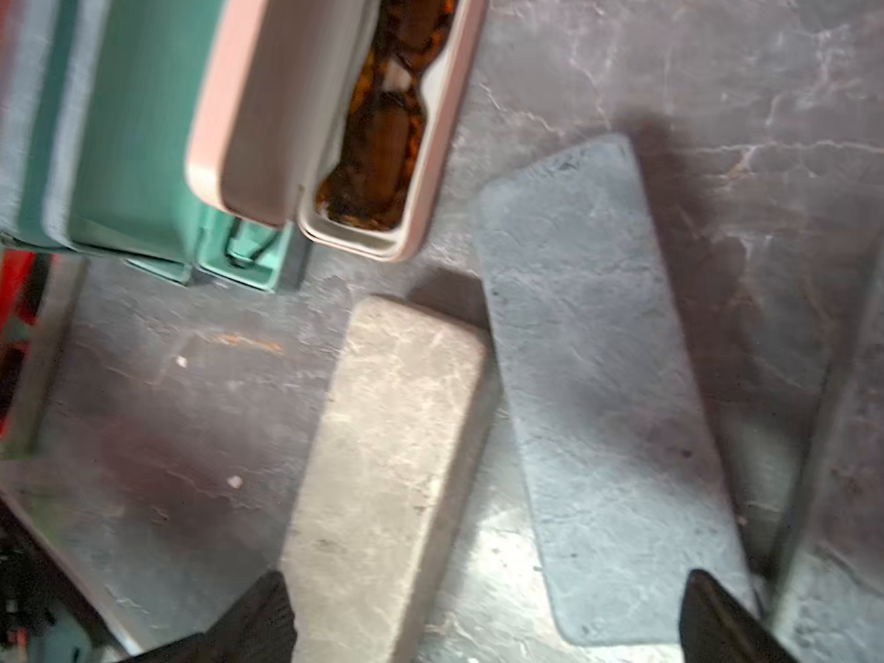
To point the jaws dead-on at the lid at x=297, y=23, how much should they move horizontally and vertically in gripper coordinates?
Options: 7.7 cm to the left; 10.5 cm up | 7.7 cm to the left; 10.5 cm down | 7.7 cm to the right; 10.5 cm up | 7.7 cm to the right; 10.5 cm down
7.7 cm to the left; 10.5 cm up
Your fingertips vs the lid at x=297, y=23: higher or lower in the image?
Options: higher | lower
lower
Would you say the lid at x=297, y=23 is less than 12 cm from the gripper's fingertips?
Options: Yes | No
No
